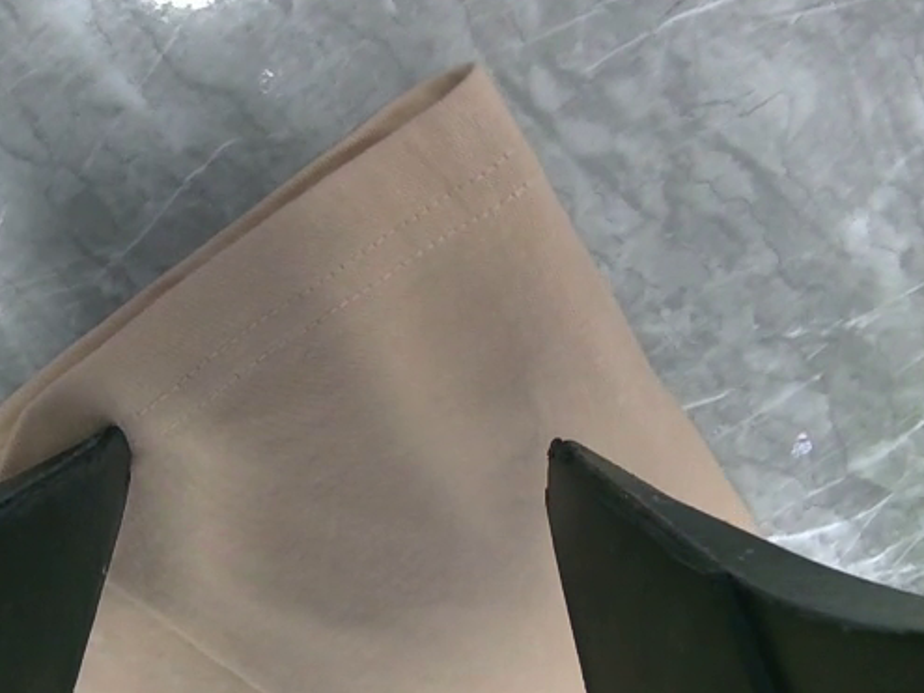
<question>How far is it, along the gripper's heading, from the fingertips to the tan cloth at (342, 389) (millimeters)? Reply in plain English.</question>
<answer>The gripper's remaining advance to be level with the tan cloth at (342, 389) is 18 mm.</answer>
